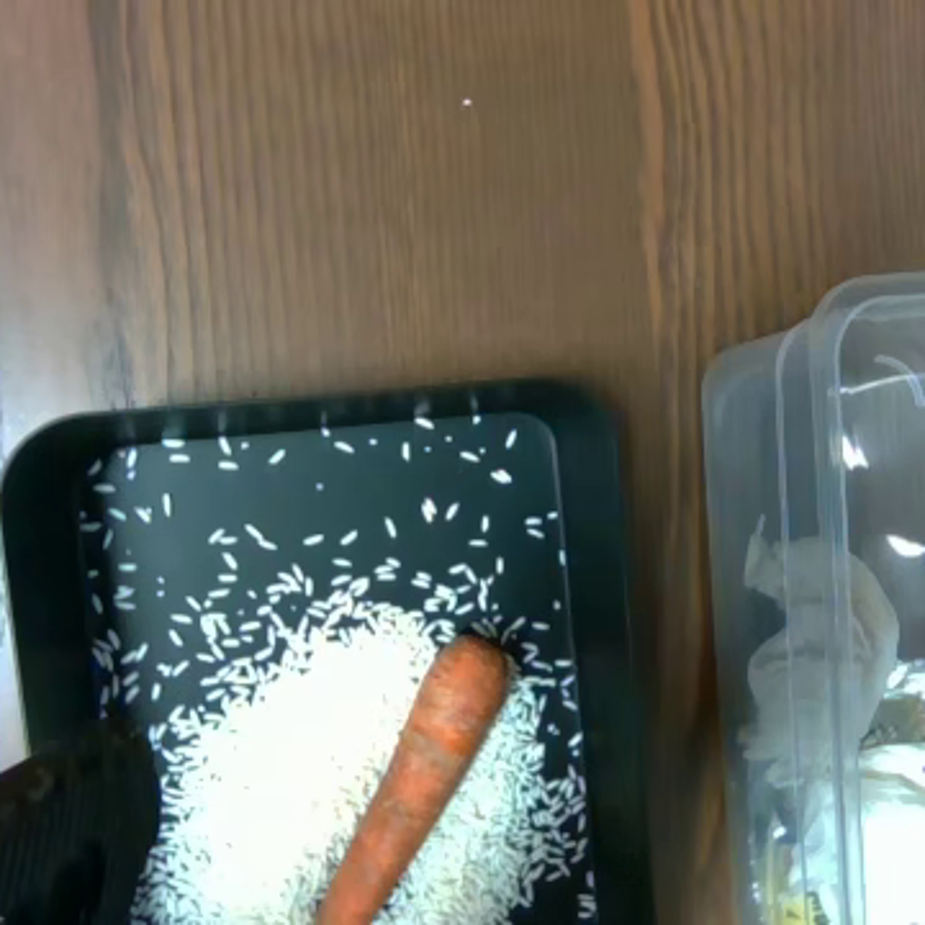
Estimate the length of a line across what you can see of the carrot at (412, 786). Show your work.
Real size: about 2.3 cm
Edges: (385, 773), (445, 803)
Apparent size = sqrt((445 - 385)^2 + (803 - 773)^2) = 67 px
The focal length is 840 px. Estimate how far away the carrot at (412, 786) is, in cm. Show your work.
Depth = focal length * real size / apparent size = 840 * 2.3 / 67 = 28.8 cm
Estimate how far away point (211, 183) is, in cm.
28.4
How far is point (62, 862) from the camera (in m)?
0.081
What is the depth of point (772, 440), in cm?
28.1
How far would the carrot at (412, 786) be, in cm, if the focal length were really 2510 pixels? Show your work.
Depth = focal length * real size / apparent size = 2510 * 2.3 / 67 = 86.2 cm
